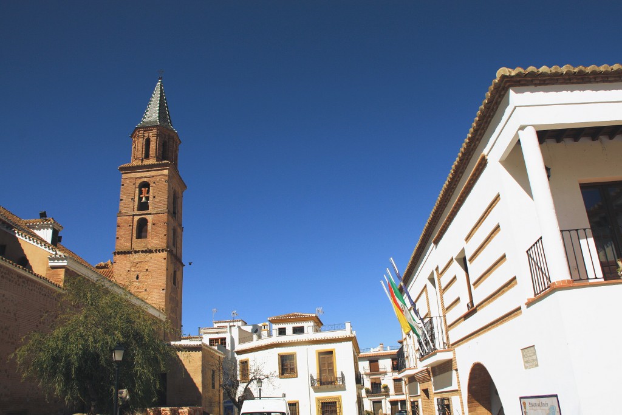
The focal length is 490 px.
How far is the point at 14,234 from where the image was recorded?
23.2m

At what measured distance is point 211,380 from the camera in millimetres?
29078

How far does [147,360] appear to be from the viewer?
16656mm

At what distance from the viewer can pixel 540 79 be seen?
24.4 ft

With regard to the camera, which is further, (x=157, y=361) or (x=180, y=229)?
(x=180, y=229)

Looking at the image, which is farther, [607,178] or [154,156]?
[154,156]

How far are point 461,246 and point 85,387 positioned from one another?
12.5 metres

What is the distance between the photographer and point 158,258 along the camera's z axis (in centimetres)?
3403

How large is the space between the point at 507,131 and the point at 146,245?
30.7 metres

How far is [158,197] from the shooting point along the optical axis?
35.8 metres

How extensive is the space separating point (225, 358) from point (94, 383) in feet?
70.1

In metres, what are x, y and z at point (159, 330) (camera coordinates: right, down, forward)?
(-7.84, 6.34, 25.55)

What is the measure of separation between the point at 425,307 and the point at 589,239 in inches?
371

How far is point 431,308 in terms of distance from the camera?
15359 mm

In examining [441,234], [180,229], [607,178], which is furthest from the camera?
[180,229]

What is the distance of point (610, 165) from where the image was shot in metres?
8.08

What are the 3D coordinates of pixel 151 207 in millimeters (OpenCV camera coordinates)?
(-11466, 0, 35531)

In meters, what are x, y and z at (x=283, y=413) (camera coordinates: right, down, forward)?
(-0.85, 6.51, 15.62)

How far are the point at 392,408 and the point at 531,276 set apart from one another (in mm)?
45650

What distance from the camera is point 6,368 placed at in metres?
16.3

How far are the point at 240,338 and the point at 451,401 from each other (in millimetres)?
30637

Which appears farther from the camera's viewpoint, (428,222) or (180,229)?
(180,229)

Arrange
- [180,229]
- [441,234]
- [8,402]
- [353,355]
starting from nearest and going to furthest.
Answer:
[441,234], [8,402], [353,355], [180,229]
